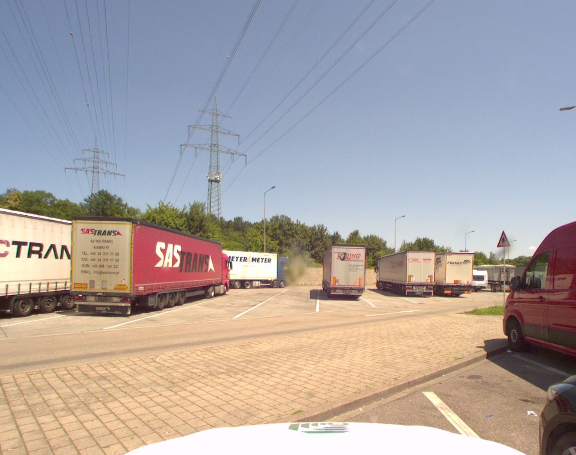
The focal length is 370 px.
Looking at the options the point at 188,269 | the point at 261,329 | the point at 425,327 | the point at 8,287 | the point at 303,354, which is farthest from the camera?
the point at 188,269

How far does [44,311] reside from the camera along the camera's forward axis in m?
16.2

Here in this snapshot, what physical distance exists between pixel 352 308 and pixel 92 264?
1289cm

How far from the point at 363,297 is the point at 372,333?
69.8 ft

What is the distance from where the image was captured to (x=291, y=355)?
665 cm

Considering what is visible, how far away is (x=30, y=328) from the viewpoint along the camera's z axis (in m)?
12.5

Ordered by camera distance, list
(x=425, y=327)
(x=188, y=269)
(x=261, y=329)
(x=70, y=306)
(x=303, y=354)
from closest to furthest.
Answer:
(x=303, y=354) → (x=425, y=327) → (x=261, y=329) → (x=70, y=306) → (x=188, y=269)

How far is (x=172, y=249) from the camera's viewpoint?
19557mm

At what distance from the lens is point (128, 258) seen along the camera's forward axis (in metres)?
15.3

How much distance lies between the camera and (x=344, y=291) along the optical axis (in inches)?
1039

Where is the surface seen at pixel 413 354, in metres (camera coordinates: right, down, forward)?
(2.44, 2.42, 6.79)

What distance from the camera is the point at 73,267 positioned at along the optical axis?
1572 centimetres

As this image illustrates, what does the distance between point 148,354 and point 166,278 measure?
11.5 meters

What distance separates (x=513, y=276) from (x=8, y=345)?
11906 millimetres

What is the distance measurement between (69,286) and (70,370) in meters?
13.8

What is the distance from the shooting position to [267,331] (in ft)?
35.1

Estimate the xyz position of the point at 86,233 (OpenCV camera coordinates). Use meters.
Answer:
(-8.08, 0.30, 15.78)

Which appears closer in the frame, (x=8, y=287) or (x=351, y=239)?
(x=8, y=287)

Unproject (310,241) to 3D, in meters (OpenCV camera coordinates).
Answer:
(3.82, 2.32, 59.66)

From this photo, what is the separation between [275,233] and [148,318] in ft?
136

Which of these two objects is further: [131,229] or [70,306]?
[70,306]

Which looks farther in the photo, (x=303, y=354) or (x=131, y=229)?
(x=131, y=229)

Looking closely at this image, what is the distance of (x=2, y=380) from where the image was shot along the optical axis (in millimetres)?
5240
